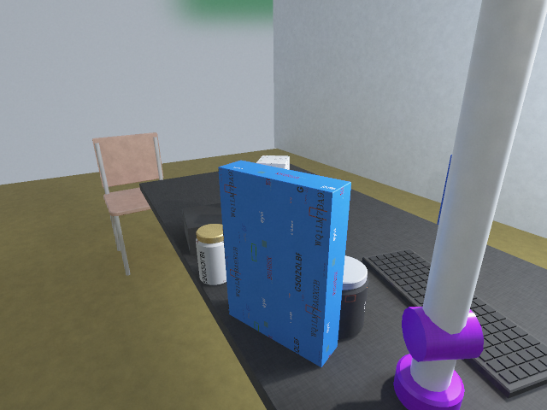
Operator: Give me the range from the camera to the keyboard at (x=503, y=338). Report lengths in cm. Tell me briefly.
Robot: Its depth is about 51.1 cm.
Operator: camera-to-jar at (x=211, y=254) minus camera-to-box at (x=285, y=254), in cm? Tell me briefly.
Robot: by 18.2 cm
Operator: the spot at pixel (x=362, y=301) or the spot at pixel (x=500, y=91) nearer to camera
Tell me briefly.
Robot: The spot at pixel (x=500, y=91) is nearer the lens.
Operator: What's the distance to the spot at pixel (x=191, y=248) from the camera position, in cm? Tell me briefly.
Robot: About 77.7 cm from the camera.
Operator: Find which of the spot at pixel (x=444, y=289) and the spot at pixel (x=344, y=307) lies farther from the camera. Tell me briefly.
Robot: The spot at pixel (x=344, y=307) is deeper.
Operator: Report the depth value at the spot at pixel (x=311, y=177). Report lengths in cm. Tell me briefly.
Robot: It's about 43.5 cm away.
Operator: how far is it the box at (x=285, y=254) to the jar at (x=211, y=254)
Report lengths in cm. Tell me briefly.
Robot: The distance is about 23.1 cm.
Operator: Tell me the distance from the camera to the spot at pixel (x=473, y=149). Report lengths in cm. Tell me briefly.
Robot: It's roughly 30.2 cm from the lens.
